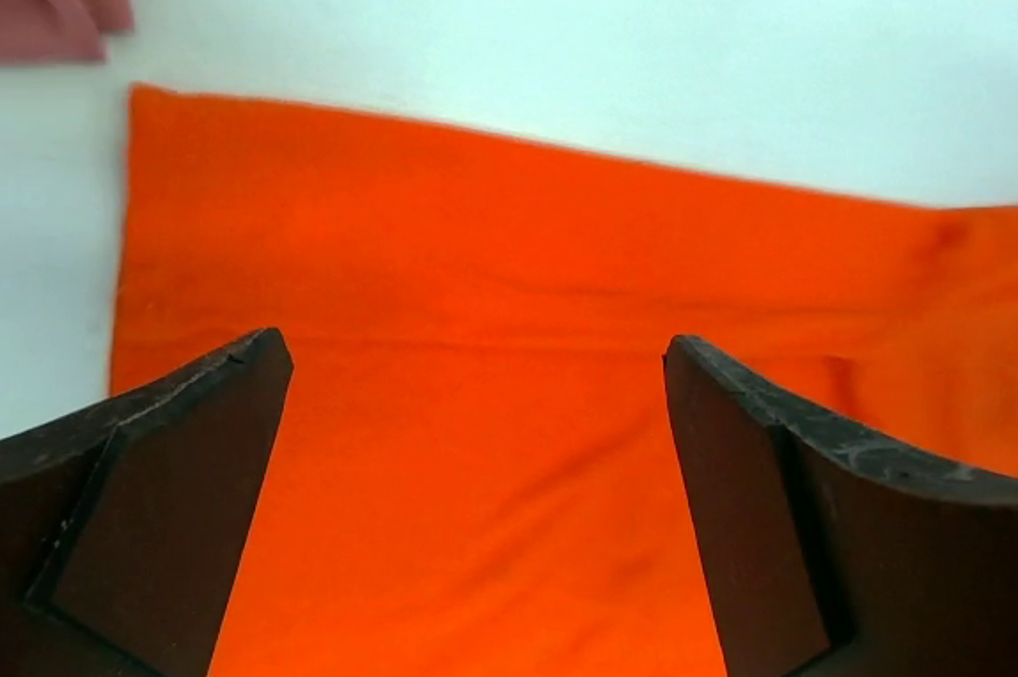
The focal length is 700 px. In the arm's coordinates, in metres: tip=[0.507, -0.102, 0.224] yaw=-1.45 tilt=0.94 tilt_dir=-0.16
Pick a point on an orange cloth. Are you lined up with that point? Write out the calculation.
Orange cloth: at (472, 525)
Spot straight below the gripper: (345, 308)
Error right in the image ≈ 0.066 m
Error up in the image ≈ -0.114 m
Image right, in the arm's axes = (cos(yaw), sin(yaw)) = (cos(-1.45), sin(-1.45)) = (0.121, -0.993)
Image up, in the arm's axes = (-sin(yaw), cos(yaw)) = (0.993, 0.121)
Move = error right · image right + error up · image up = 0.066 · (0.121, -0.993) + (-0.114) · (0.993, 0.121) = (-0.105, -0.079) m
Target = tip + move = (0.507, -0.102) + (-0.105, -0.079) = (0.402, -0.181) m
Distance to move = √((-0.105)² + (-0.079)²) = 0.131 m
Lined up (within 0.02 m)? 0.131 ≥ 0.02, so no
